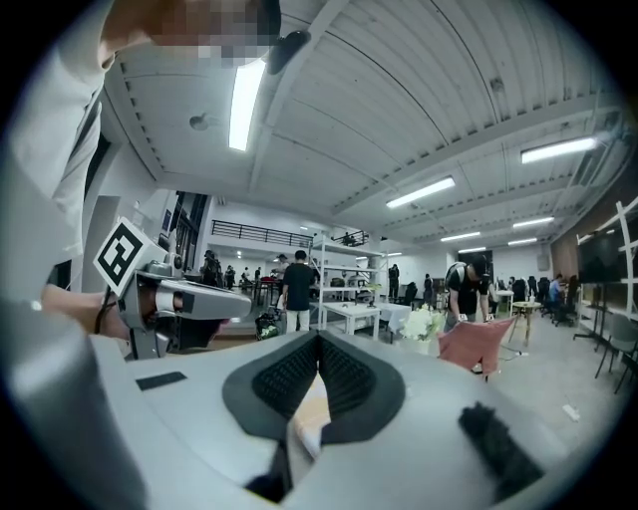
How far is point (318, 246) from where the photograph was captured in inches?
117.55

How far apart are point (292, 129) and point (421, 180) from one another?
2265mm

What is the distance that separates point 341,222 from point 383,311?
2.406 meters

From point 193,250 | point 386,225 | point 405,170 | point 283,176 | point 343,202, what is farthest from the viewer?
point 193,250

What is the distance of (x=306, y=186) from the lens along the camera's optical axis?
9.106ft

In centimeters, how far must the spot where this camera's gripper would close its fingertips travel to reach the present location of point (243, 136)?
185.6

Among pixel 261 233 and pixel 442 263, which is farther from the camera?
pixel 261 233

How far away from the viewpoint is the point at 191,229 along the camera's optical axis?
469.7 centimetres

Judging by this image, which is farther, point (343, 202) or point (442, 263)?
point (442, 263)

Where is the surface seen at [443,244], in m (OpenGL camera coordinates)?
(4.534, 0.394, -4.655)

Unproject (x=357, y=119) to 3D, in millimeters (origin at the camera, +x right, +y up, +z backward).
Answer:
(420, 1573, -1349)

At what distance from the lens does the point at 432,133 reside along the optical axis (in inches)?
51.83

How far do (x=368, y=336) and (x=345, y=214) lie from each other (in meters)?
3.041

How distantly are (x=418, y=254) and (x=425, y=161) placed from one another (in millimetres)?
4755

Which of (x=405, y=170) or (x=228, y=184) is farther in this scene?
(x=228, y=184)

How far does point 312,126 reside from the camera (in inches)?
58.23

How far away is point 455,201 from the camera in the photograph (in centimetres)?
265.8

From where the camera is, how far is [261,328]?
2.432 m

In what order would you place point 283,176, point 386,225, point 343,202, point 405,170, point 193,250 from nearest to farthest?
1. point 405,170
2. point 283,176
3. point 343,202
4. point 386,225
5. point 193,250

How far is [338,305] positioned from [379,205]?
2499 mm

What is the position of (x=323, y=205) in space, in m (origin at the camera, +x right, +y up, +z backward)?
(0.060, 1.190, -3.491)

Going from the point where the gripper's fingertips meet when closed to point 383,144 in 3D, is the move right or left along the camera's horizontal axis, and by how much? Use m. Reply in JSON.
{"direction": "right", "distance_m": 0.855}

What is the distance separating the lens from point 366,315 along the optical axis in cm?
202.0

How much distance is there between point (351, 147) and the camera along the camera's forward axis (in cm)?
180.4

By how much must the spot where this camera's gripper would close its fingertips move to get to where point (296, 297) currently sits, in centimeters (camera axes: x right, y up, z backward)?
(-35.5, -57.5, -204.9)

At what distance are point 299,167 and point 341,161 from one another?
68.7 cm

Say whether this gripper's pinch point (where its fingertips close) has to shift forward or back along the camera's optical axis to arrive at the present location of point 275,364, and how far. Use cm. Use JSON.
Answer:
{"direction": "back", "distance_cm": 4.4}
